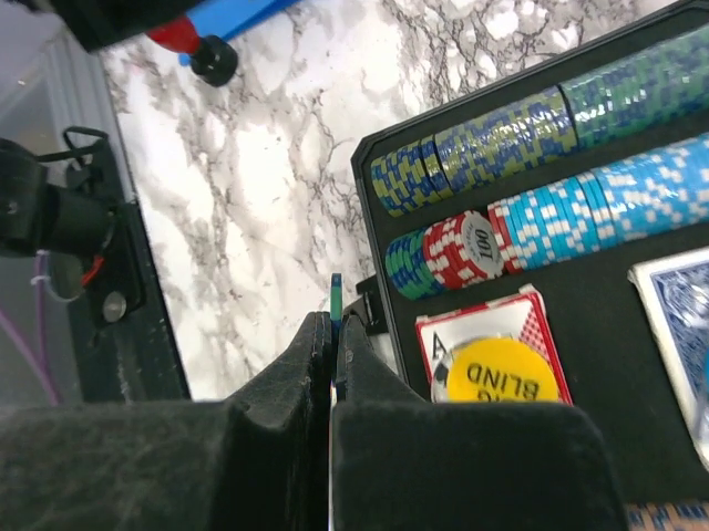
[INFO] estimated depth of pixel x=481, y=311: 22.4 centimeters.
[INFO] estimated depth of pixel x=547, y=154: 22.3 centimeters.
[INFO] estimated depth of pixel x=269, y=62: 38.9 centimeters.
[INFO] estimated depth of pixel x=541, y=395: 19.3 centimeters.
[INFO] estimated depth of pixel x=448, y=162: 23.6 centimeters.
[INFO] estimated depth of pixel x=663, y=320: 19.2 centimeters.
